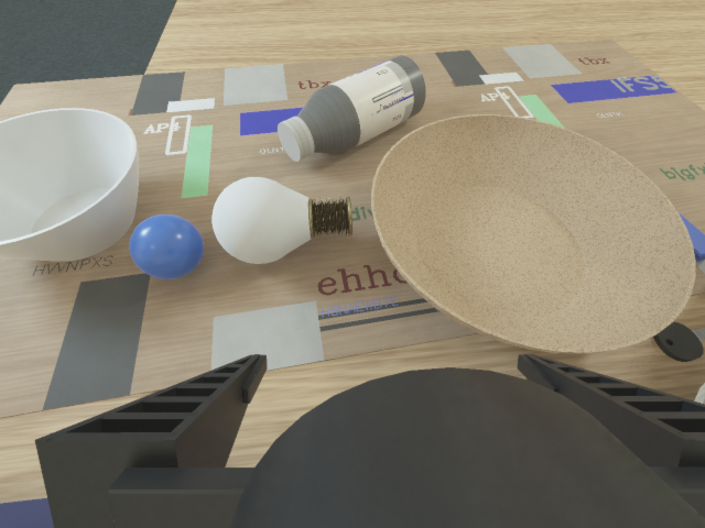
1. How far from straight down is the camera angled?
33°.
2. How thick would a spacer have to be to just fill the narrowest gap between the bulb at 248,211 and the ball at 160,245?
0.4 inches.
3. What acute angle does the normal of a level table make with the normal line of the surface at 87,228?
65°.
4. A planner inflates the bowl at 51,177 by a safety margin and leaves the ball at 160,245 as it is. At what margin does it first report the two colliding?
0.7 inches.
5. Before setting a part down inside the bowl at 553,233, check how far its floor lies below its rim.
1.6 inches.
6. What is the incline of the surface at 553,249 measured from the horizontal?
0°.
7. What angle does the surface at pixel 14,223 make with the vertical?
31°.
